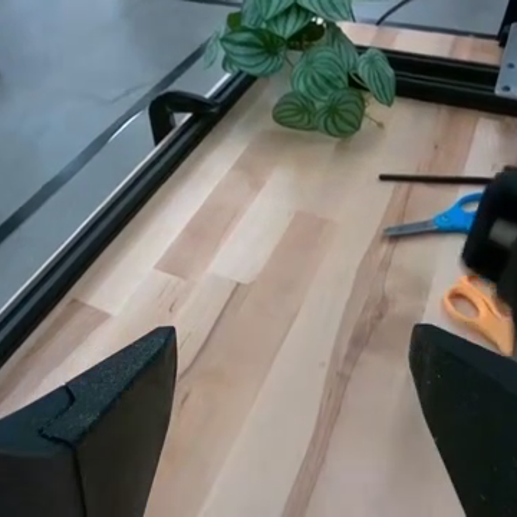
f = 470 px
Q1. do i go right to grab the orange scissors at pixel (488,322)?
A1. Yes

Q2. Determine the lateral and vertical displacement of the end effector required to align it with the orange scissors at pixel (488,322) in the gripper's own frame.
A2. Move the gripper 161 mm to the right and 100 mm down.

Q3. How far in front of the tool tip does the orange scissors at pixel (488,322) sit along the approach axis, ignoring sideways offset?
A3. Around 206 mm to go.

